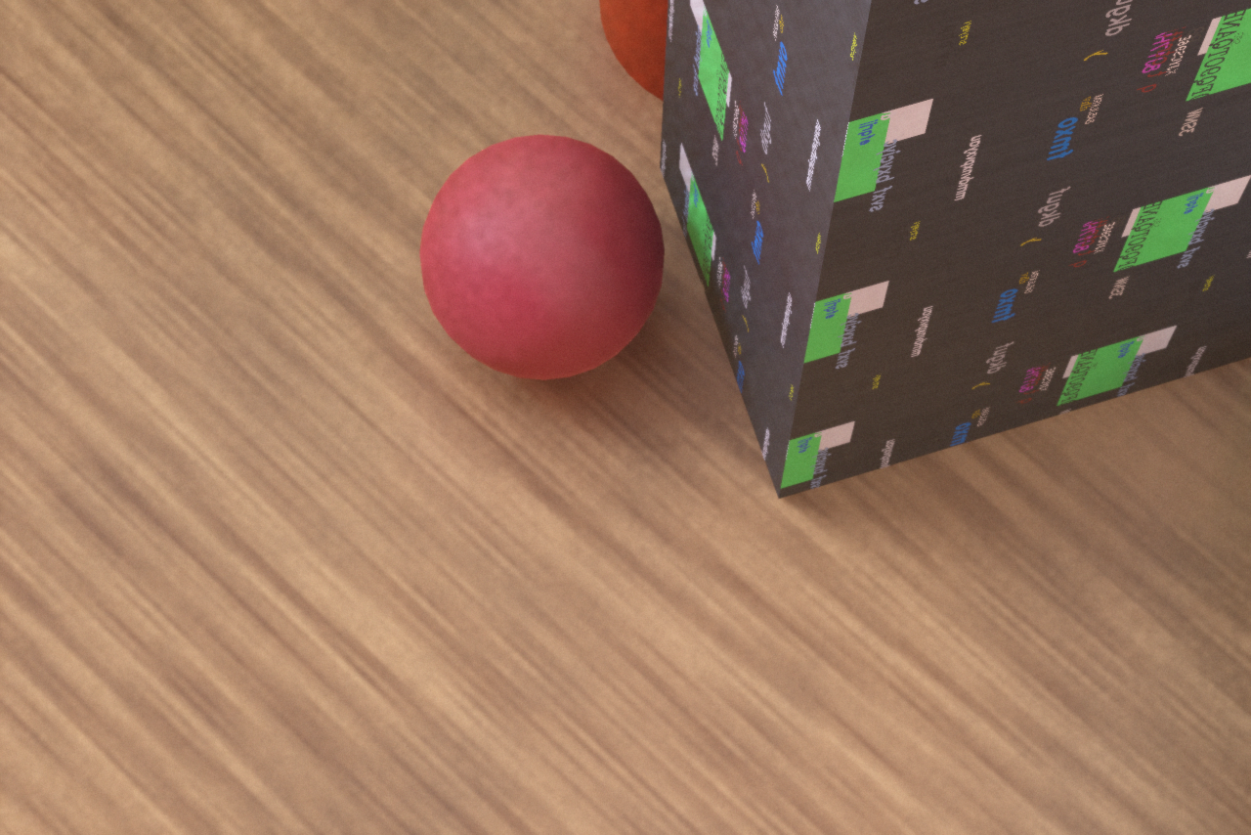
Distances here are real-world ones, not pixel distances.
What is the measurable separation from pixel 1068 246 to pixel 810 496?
0.082 m

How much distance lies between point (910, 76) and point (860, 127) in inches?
0.45

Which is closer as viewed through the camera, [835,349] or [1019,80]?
[1019,80]

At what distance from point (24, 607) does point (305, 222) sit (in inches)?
3.19

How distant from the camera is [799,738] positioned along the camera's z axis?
0.452m

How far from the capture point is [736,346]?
1.519ft

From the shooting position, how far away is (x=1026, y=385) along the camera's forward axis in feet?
1.482

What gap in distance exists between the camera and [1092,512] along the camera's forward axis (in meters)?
0.466

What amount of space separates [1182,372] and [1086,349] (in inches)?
1.31

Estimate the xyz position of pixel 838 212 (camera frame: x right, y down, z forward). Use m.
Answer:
(0.027, -0.026, 0.363)

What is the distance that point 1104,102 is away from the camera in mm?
357

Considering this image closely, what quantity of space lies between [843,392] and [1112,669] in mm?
70

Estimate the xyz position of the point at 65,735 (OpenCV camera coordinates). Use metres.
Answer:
(-0.089, 0.051, 0.451)

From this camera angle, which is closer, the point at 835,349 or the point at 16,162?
the point at 835,349

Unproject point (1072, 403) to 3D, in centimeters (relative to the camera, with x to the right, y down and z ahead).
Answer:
(7.4, -0.2, 46.8)

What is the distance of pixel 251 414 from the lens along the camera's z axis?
1.544 ft

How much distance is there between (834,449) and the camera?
451mm

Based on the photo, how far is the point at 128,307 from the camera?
477mm

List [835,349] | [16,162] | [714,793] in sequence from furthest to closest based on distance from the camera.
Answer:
1. [16,162]
2. [714,793]
3. [835,349]

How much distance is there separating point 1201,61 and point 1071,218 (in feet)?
0.135

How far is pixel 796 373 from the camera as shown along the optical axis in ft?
1.372

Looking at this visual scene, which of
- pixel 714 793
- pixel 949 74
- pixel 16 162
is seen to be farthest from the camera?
pixel 16 162

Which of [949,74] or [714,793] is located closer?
[949,74]
